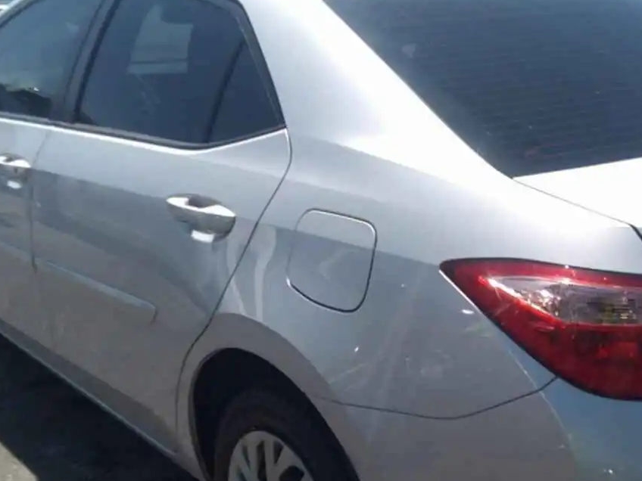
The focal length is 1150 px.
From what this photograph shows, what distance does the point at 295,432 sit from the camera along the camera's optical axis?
8.42 feet

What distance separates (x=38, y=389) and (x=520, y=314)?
10.2ft

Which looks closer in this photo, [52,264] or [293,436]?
[293,436]

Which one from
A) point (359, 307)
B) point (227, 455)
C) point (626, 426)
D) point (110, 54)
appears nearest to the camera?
point (626, 426)

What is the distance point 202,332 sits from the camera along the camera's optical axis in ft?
9.36

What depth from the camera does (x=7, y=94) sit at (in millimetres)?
4157

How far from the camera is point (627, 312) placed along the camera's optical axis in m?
2.01

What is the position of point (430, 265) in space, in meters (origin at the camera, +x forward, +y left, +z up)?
(2.23, -0.21, -0.05)

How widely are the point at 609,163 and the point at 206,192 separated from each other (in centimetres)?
102

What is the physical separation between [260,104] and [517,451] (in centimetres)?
120

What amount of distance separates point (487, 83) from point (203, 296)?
0.85 metres

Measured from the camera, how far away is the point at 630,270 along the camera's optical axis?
2025 millimetres

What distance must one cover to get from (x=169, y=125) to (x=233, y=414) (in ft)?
2.78

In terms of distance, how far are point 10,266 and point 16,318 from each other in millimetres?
210

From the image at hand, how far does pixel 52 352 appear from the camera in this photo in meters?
3.87

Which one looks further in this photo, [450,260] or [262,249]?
[262,249]

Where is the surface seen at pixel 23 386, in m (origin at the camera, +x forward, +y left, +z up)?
(4.81, 1.21, -0.60)

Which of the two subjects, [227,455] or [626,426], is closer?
[626,426]

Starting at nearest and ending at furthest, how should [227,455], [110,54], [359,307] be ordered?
[359,307] → [227,455] → [110,54]

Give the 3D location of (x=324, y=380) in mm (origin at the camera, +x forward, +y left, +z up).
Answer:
(2425, -7, -297)

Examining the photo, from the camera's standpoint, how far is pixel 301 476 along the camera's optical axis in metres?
2.66

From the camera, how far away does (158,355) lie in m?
3.11

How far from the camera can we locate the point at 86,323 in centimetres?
350
